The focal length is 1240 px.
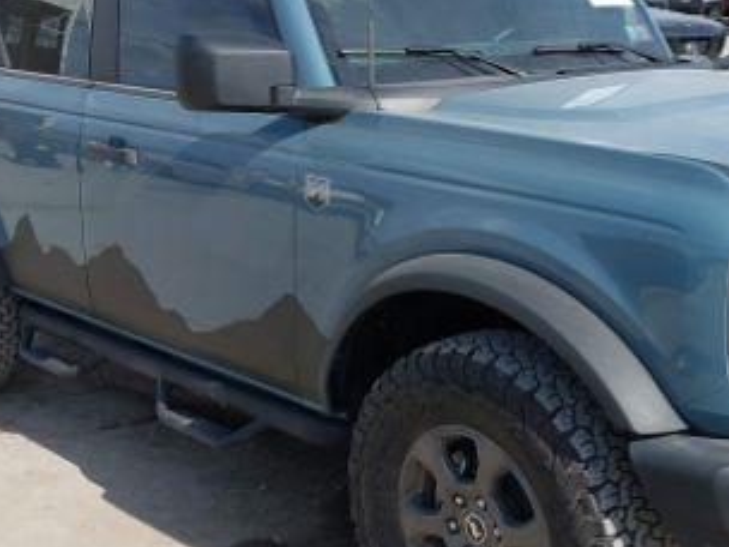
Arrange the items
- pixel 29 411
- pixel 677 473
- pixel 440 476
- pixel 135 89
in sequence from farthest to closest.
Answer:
pixel 29 411 → pixel 135 89 → pixel 440 476 → pixel 677 473

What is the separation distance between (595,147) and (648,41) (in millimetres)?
1579

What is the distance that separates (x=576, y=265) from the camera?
8.74 feet

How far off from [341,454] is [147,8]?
172 centimetres

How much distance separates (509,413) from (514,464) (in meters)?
0.13

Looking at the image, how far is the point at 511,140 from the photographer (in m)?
2.91

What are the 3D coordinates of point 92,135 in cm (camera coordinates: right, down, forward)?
(-89, -45, 414)

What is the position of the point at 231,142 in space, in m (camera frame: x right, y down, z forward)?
(-0.37, -0.37, 3.56)

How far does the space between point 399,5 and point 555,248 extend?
1.17m

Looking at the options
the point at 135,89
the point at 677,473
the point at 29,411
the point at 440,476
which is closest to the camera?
the point at 677,473

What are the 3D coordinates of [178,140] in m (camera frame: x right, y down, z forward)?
(-0.55, -0.40, 3.75)

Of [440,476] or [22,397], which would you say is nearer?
[440,476]

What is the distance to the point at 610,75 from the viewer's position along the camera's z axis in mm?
3780

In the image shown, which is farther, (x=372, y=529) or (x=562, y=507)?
(x=372, y=529)

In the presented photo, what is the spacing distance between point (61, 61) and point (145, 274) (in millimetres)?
916

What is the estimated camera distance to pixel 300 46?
3.42m

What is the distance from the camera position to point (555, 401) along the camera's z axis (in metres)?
2.70

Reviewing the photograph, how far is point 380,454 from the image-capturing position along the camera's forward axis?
10.3 feet

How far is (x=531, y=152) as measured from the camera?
285 centimetres

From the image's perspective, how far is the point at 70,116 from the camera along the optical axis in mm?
4263

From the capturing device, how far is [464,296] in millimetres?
2911

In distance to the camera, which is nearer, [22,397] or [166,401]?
[166,401]

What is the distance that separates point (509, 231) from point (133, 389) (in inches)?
117
